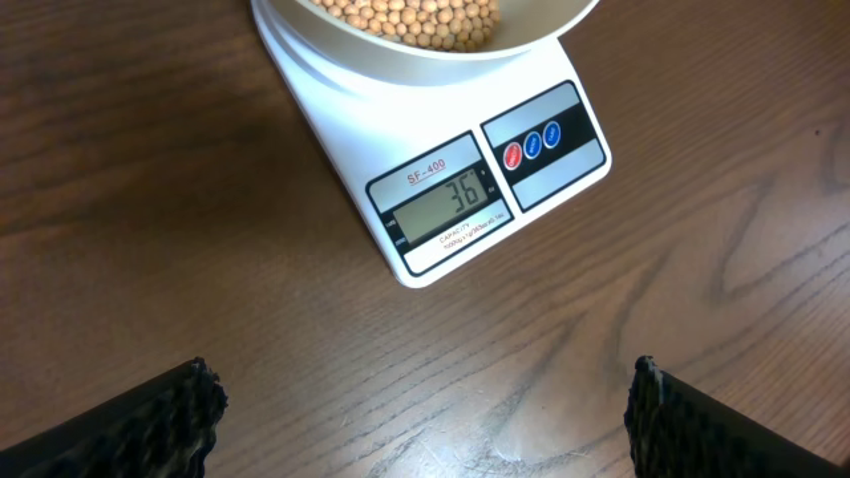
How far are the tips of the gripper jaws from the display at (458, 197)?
The Euclidean distance from the gripper fingertips to the display at (458, 197) is 148 mm.
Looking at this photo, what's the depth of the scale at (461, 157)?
The depth of the scale at (461, 157) is 232 mm.
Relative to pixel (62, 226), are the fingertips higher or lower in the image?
In the image, the fingertips appear lower than pixel (62, 226).
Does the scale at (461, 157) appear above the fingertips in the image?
Yes.
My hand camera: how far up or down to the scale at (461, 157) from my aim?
The TCP, moving up or down in the tool frame to center on the scale at (461, 157), needs to go 10 mm up.
